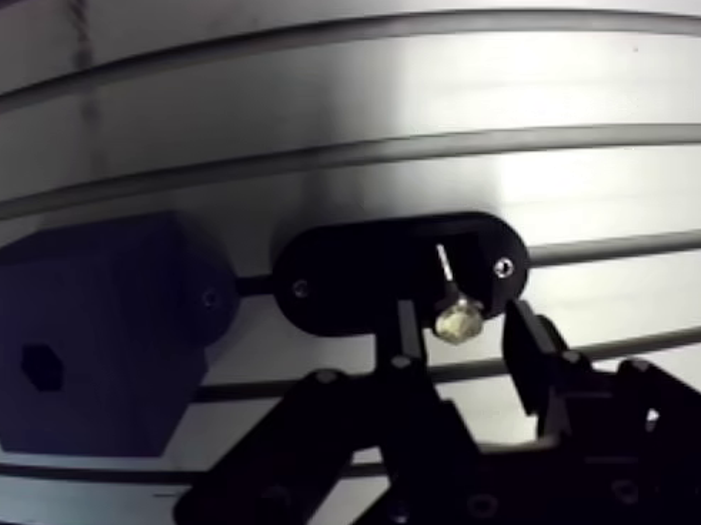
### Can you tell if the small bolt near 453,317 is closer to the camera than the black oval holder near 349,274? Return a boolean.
True

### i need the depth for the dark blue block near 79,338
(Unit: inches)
6.4in

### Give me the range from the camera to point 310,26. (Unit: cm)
20.5cm

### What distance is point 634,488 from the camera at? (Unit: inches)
3.1in

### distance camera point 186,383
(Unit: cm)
21.0cm

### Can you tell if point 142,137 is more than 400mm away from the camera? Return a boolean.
False

